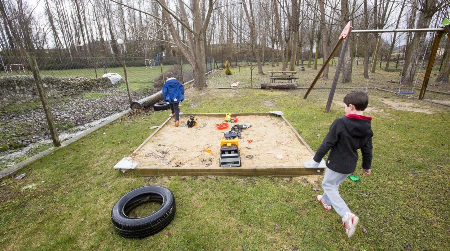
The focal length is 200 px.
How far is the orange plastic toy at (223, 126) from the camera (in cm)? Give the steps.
Opposite edges: (215, 127), (229, 125)
True span ≈ 35.8 cm
Span in the image = √((229 − 215)² + (127 − 125)²) = 14 px
Depth = focal length × true span ÷ span in the image = 200 × 35.8 ÷ 14 = 511.4 cm
